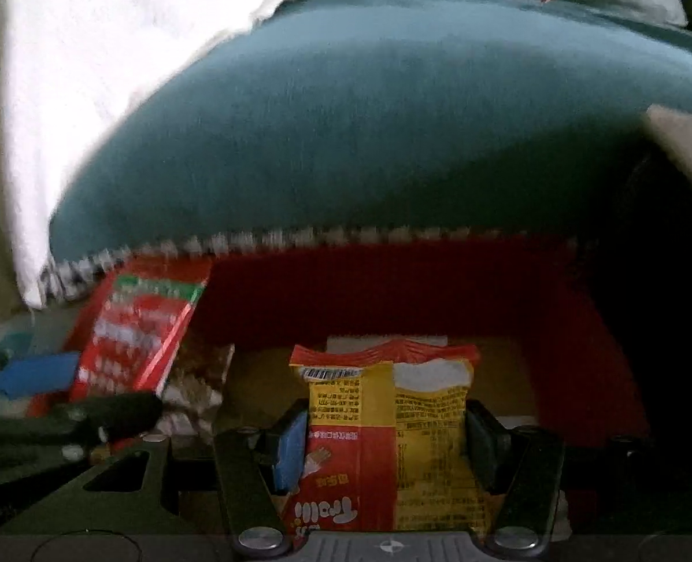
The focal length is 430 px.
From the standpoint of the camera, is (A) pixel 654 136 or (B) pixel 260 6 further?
(B) pixel 260 6

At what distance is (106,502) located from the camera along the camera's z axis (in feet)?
0.196

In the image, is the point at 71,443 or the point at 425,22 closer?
the point at 71,443

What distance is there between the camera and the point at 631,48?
0.252 m

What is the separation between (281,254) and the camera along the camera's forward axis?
0.240 meters

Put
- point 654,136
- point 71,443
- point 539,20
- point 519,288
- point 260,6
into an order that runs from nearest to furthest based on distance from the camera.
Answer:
1. point 71,443
2. point 654,136
3. point 519,288
4. point 539,20
5. point 260,6

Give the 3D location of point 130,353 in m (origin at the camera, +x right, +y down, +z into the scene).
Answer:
(-0.096, 0.030, 0.172)

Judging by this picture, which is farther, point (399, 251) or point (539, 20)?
point (539, 20)

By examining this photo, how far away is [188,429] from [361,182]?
159 millimetres

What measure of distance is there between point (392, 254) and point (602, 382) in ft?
0.418

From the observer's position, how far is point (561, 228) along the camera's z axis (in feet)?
0.701

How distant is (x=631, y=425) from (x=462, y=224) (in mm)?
134

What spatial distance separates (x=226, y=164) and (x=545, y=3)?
524 mm

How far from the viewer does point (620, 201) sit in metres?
0.198

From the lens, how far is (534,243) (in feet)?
0.716

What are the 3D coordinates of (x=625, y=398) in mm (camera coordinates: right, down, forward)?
(109, 45, 139)

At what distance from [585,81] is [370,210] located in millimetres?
141

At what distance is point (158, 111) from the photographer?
0.768 ft

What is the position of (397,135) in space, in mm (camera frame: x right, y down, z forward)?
(25, -74, 207)

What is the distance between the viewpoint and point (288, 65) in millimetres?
225

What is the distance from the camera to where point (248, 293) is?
0.255 meters

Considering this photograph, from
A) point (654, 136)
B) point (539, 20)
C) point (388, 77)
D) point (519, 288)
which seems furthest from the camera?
point (539, 20)

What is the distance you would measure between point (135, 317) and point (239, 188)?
0.292 ft
